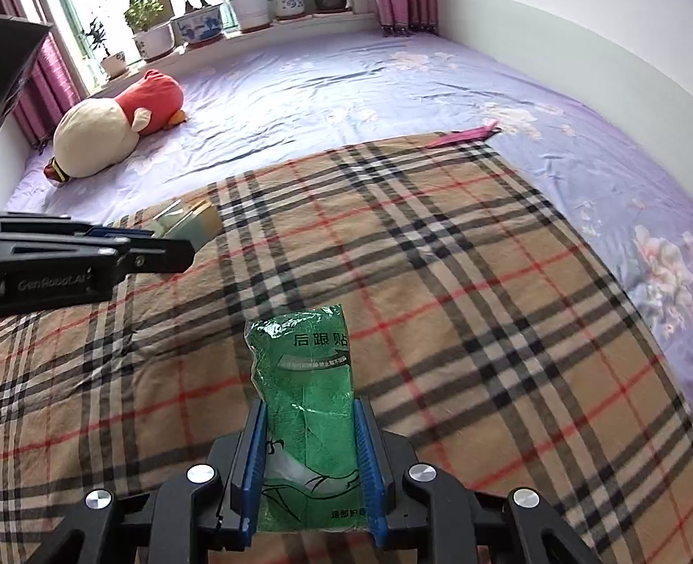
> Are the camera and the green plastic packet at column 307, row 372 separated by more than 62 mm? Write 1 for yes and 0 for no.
1
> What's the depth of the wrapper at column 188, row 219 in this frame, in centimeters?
It's roughly 17.7 cm from the lens.
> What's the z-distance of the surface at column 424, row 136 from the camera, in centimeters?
Roughly 28.8 cm.
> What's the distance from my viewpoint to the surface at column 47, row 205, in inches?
About 32.0 in.
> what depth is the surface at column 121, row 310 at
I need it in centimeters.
It's roughly 18.8 cm from the lens.
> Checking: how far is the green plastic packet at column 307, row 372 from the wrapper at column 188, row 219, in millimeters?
Straight line: 114 mm.
